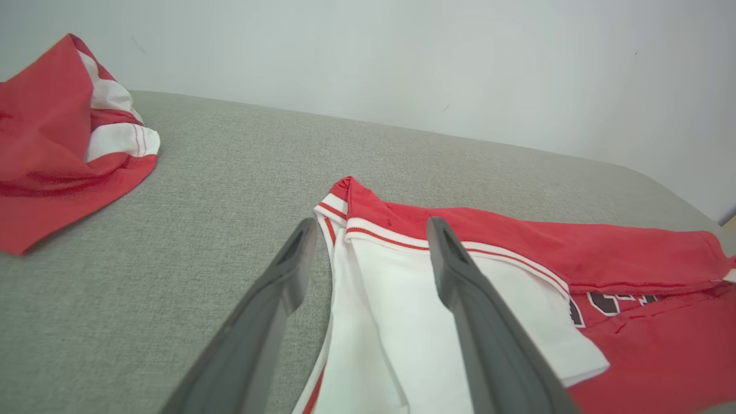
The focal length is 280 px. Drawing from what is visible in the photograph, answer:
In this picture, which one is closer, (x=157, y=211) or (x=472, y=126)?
(x=157, y=211)

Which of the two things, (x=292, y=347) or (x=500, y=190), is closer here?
(x=292, y=347)

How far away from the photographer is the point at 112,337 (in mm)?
132

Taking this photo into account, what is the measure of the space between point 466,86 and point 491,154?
224 mm

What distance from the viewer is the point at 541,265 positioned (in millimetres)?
204

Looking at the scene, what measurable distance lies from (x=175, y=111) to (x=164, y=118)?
0.077 feet

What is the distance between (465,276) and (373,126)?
1.123 feet

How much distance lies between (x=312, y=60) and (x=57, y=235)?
43.8cm

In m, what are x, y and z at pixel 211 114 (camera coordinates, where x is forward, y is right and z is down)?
(0.322, -0.175, -0.096)

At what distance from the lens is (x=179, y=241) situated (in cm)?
17.5

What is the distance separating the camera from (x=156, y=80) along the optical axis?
1.573 ft

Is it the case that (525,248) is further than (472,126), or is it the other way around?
(472,126)

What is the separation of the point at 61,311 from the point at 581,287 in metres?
0.33

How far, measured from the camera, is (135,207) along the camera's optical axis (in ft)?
0.62

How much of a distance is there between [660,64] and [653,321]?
69.6 centimetres

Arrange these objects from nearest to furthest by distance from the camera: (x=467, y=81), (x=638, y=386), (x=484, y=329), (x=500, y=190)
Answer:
1. (x=484, y=329)
2. (x=638, y=386)
3. (x=500, y=190)
4. (x=467, y=81)

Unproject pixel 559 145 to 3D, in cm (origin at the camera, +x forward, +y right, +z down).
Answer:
(67.0, 47.5, -12.6)

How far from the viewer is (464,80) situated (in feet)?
1.81

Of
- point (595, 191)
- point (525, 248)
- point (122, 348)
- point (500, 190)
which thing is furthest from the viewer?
point (595, 191)

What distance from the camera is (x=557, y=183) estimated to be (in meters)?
0.37

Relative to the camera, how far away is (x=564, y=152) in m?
0.68

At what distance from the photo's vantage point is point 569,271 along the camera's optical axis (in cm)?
21.4

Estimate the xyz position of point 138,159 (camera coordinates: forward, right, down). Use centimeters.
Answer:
(22.2, -18.0, -3.0)
